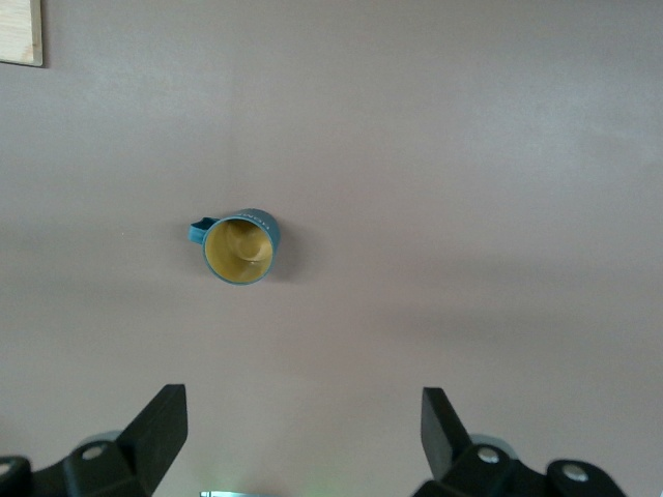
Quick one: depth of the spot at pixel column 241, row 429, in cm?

Approximately 62.7 cm.

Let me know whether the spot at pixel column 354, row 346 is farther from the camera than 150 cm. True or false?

false

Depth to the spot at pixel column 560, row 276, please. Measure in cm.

Estimated at 57.9 cm.

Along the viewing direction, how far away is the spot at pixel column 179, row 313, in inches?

I'd estimate 22.9 in.

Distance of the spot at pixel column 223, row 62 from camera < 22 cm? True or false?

false

